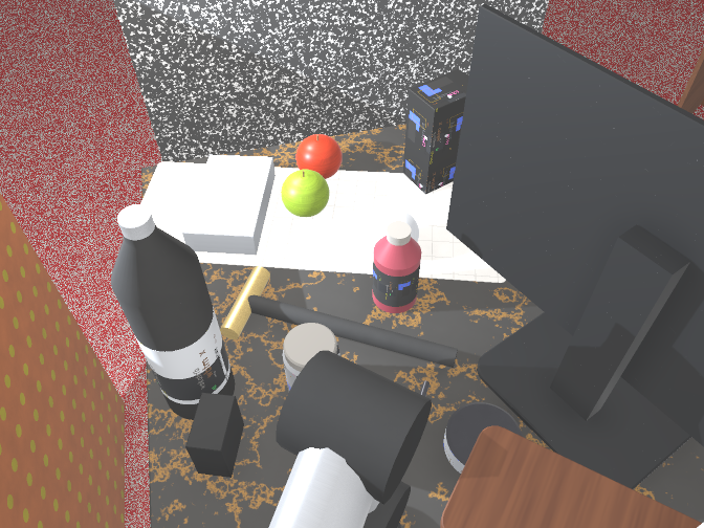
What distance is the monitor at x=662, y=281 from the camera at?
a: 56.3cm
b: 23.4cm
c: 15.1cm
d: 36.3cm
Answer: a
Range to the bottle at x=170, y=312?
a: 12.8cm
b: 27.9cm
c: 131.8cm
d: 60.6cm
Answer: d
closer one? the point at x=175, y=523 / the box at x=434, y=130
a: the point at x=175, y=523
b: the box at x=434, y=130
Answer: a
